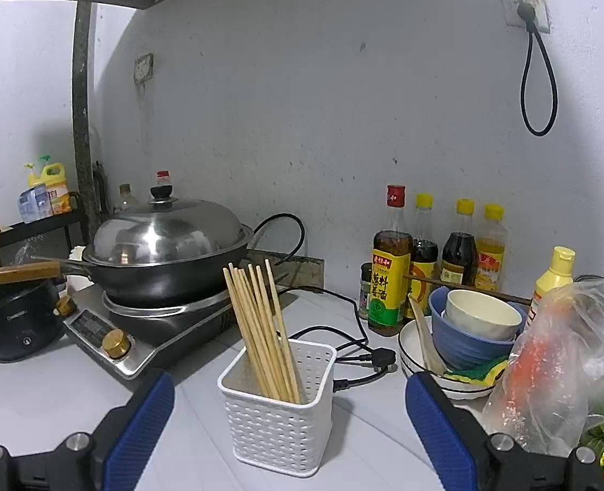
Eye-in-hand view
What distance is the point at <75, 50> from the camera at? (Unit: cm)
Around 85.0 centimeters
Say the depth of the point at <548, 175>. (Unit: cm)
Around 46.7 centimeters
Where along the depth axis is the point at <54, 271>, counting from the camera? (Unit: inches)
Around 17.3 inches
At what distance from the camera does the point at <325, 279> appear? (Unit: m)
Around 0.756 meters
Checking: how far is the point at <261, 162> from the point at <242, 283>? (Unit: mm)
Around 450 millimeters
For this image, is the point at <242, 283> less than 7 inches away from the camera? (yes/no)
No
